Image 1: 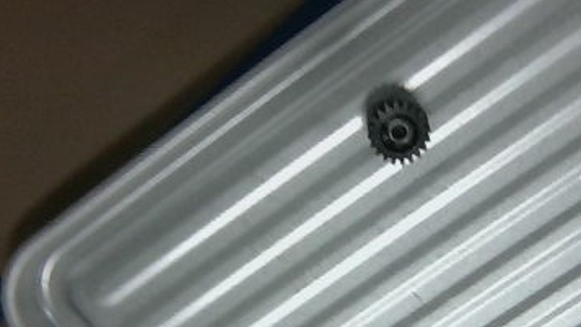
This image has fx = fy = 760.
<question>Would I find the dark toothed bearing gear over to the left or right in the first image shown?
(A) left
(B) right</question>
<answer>B</answer>
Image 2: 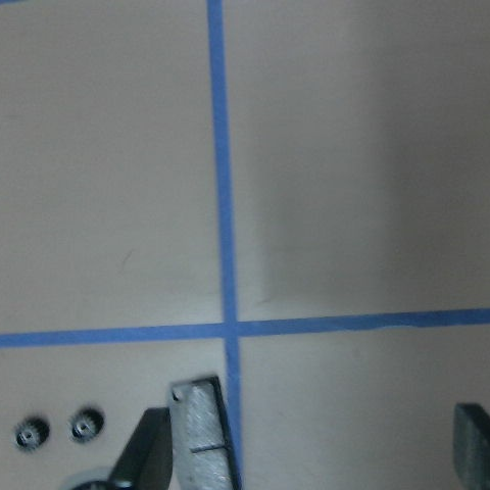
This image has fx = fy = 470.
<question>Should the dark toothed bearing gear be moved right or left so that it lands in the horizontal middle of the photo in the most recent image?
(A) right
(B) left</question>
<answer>A</answer>
